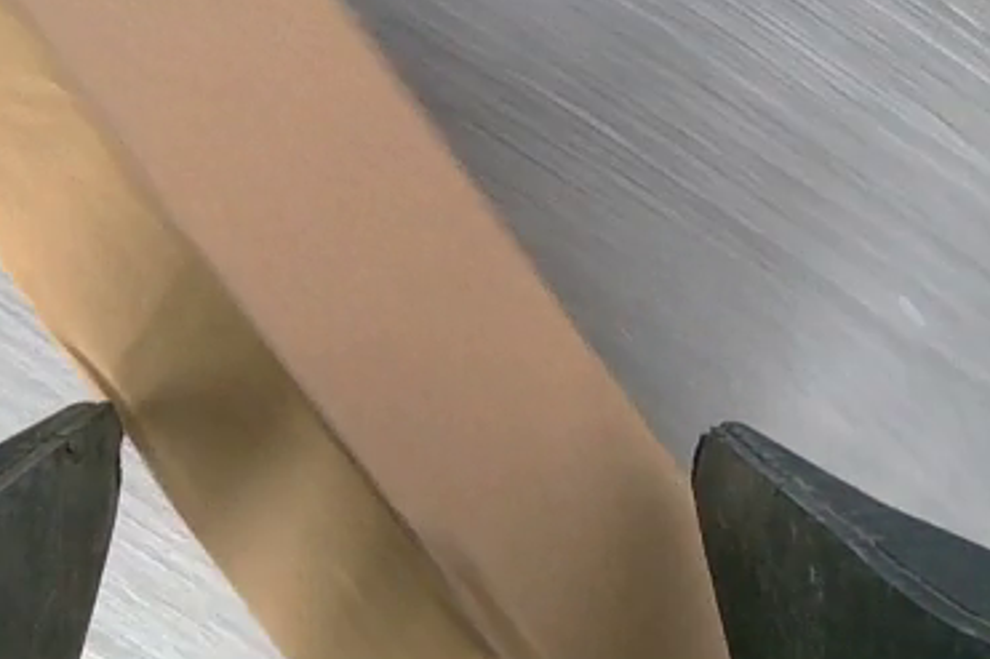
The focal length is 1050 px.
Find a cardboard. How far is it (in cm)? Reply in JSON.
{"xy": [118, 62], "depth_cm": 13.2}
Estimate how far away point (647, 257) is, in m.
0.334
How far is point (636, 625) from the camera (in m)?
0.151
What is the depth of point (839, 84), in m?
0.321
